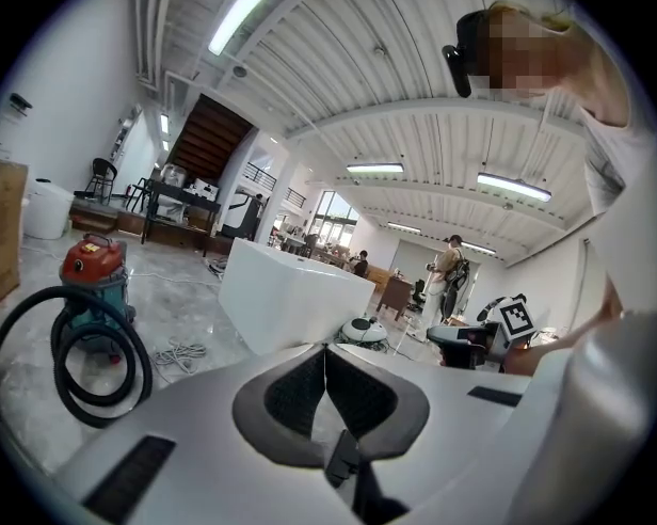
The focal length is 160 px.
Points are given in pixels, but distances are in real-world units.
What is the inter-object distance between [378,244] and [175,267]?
18.884ft

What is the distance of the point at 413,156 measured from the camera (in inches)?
95.74

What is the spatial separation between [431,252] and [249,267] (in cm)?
599.6

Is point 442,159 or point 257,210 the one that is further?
point 257,210

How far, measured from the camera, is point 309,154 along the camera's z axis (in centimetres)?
348.5

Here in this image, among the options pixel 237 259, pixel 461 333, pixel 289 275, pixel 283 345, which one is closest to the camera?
pixel 461 333

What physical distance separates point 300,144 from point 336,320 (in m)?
3.77

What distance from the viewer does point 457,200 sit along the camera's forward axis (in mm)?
2993

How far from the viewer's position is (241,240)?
111.4cm

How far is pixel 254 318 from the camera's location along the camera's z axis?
867mm

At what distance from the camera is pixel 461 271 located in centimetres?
187.4

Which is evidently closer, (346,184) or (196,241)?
(196,241)

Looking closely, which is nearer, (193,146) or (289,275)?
(289,275)

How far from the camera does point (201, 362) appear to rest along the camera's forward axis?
566 millimetres

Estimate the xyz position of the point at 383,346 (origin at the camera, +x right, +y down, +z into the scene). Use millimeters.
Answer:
(521, 782, 1369)

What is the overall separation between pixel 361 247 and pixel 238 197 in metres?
4.44

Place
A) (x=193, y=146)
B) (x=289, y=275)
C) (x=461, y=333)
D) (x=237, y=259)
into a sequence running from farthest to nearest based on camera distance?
1. (x=193, y=146)
2. (x=237, y=259)
3. (x=289, y=275)
4. (x=461, y=333)

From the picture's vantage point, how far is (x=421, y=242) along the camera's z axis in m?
5.40

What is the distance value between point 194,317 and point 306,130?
337.9cm

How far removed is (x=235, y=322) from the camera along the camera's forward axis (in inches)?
38.64

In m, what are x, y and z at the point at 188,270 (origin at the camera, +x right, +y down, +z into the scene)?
(-1.563, 0.076, 1.449)

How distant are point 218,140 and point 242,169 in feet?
4.01

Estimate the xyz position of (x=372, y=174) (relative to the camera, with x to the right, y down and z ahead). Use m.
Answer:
(1.068, -2.115, 3.565)
